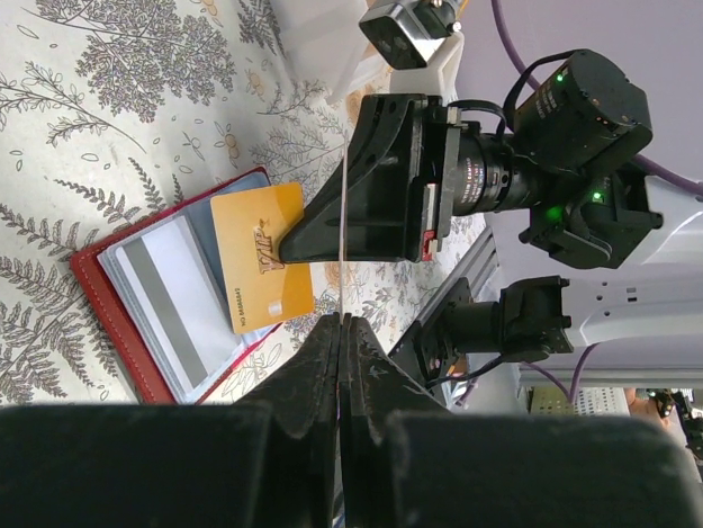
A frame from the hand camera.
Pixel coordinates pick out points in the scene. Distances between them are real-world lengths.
- How much distance lies between pixel [0, 337] and pixel [231, 260], point to point?
- Roughly 11.6 cm.
- How much is the distance from pixel [272, 405] to pixel [496, 77]?
- About 81.2 cm, straight-line.
- Give the range difference of pixel [44, 145] relative to pixel [272, 405].
- 14.2 cm.
- Find the depth of pixel [496, 77].
- Its depth is about 78.0 cm.
- Depth to pixel [231, 260], please.
- Close to 27.9 cm.
